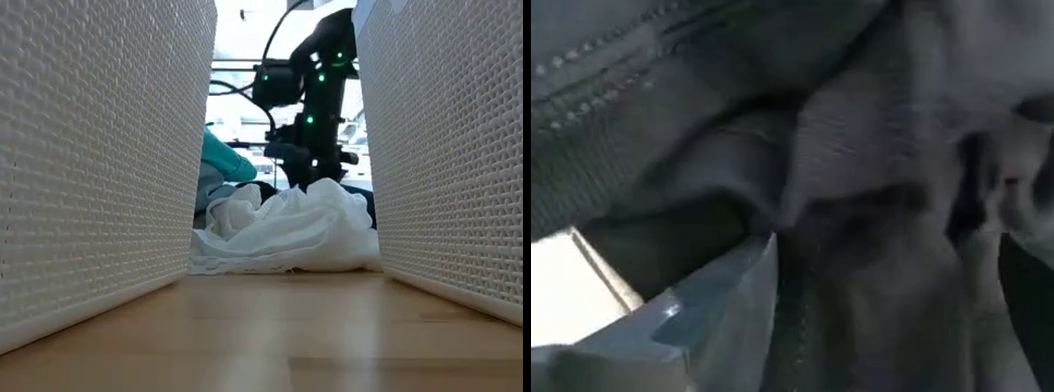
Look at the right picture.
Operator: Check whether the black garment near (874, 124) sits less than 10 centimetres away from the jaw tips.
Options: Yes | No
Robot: Yes
